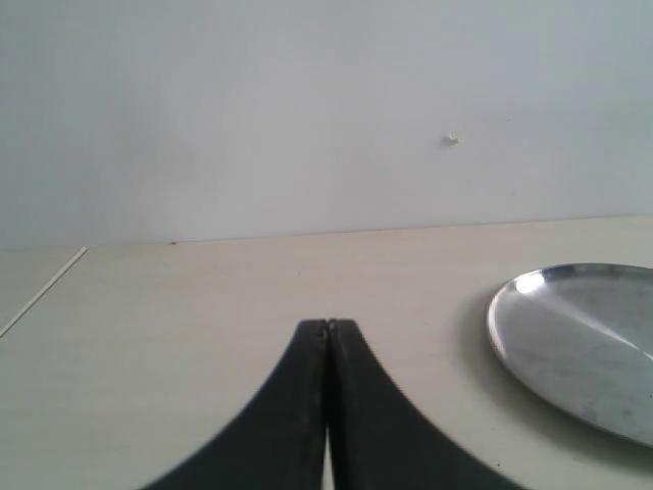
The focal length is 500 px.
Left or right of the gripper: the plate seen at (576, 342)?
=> right
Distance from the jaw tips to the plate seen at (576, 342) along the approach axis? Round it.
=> 0.28 meters
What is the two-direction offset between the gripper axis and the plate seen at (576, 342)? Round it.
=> right: 0.22 meters / down: 0.19 meters
